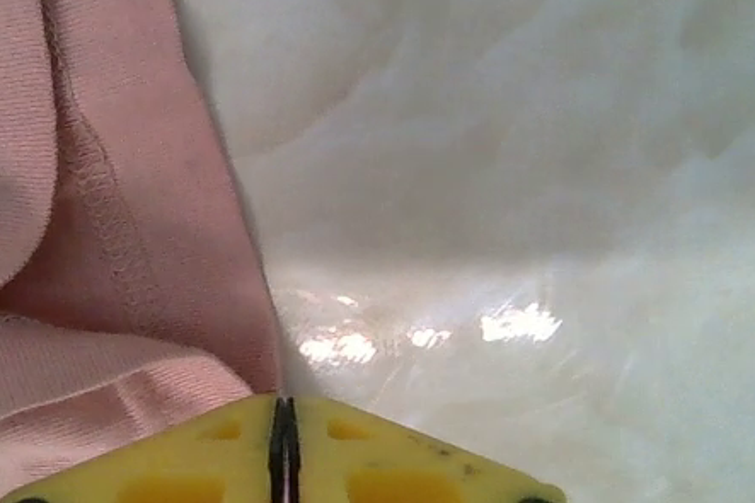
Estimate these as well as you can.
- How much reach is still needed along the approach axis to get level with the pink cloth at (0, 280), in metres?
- about 0.027 metres
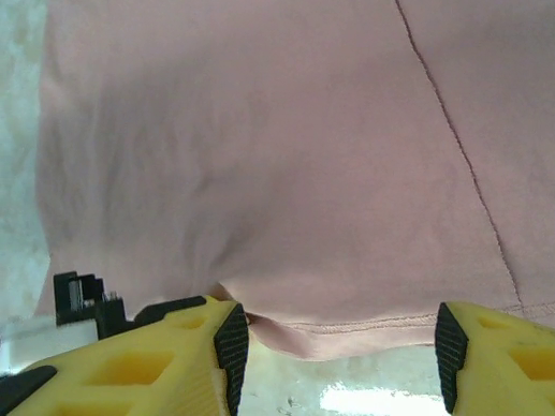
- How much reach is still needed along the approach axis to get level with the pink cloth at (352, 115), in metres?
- about 0.166 metres
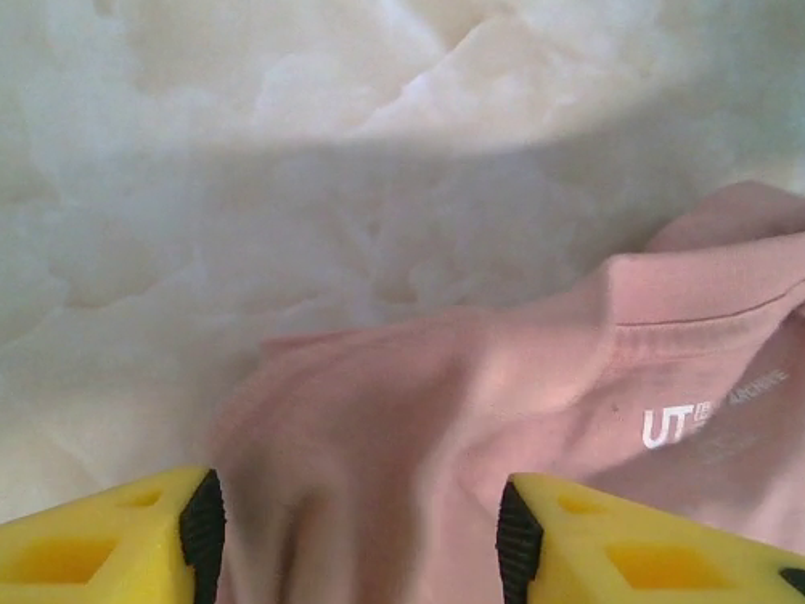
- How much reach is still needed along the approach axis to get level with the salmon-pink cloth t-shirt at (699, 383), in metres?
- about 0.064 metres
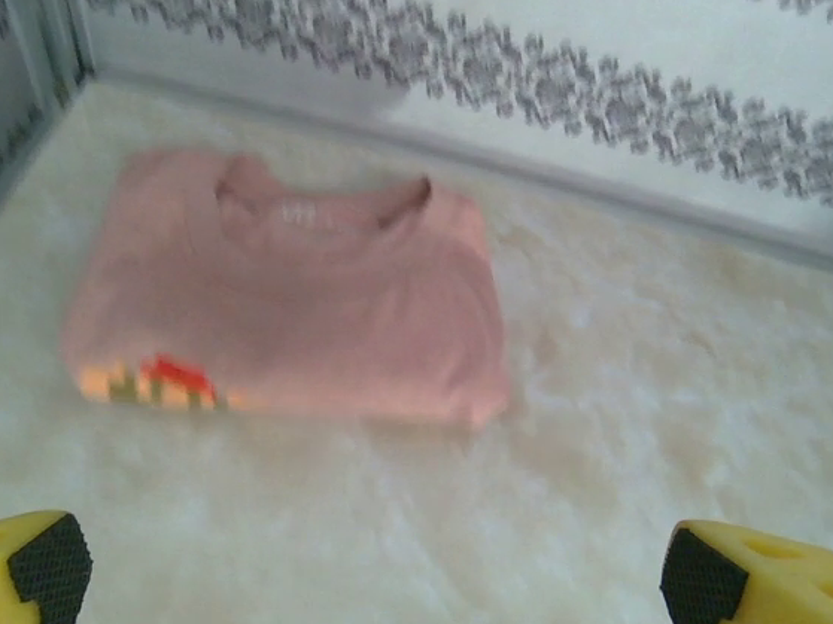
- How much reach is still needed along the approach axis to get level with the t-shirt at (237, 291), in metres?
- about 0.238 metres
